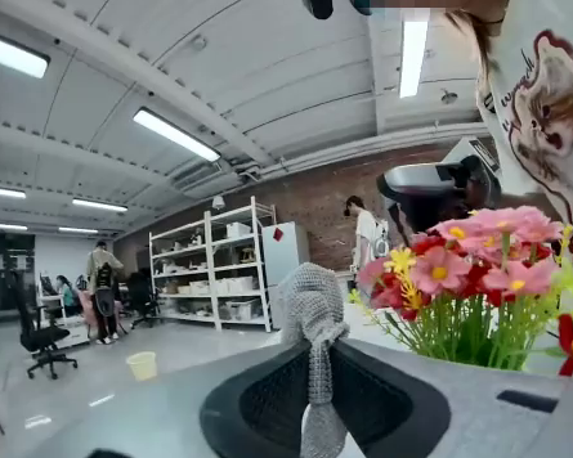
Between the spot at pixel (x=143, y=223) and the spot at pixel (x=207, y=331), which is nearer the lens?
The spot at pixel (x=207, y=331)
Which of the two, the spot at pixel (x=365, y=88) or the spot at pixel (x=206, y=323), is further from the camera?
The spot at pixel (x=206, y=323)
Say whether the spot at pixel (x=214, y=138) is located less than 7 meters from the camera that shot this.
Yes
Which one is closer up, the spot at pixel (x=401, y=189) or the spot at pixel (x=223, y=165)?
The spot at pixel (x=401, y=189)
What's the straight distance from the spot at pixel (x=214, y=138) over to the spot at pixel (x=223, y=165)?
~0.56 meters
